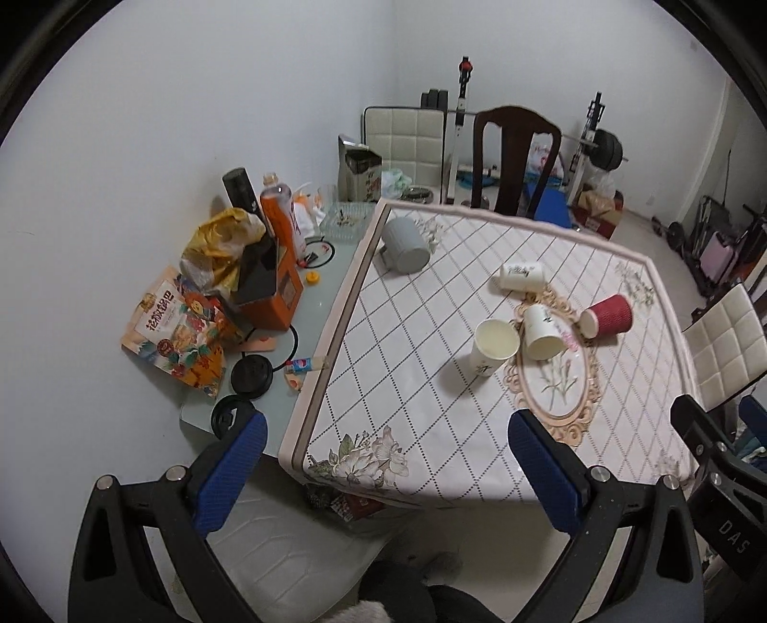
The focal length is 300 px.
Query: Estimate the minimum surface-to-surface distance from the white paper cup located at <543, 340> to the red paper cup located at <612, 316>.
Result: 8.8 centimeters
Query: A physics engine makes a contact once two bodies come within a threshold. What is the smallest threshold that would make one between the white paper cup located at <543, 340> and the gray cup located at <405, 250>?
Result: 22.5 centimeters
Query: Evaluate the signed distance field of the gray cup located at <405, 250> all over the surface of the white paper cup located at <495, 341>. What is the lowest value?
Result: 20.9 centimeters
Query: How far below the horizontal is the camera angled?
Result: 53°
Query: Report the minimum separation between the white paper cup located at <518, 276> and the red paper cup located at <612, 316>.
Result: 10.0 centimeters
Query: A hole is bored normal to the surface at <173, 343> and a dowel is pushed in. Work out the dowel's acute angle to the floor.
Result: 33°
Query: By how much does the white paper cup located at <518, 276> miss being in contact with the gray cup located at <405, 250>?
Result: 15.0 centimeters
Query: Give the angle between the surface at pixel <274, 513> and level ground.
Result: 47°
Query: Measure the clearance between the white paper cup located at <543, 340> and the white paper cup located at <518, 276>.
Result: 6.2 centimeters
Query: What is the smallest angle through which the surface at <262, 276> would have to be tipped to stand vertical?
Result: 88°
